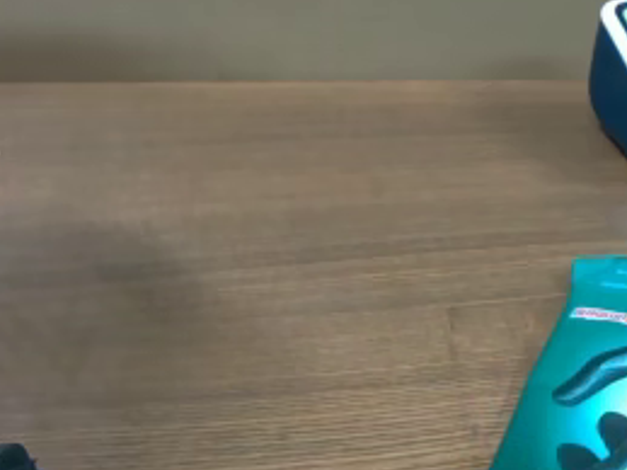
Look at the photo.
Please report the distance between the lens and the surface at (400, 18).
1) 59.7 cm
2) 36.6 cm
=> 1
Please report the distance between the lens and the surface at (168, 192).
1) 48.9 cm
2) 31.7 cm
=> 1
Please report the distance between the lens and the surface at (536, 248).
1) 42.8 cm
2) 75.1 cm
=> 1
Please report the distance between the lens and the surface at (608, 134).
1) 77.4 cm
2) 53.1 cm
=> 2
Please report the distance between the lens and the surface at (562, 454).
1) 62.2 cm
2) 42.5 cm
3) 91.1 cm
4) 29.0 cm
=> 4
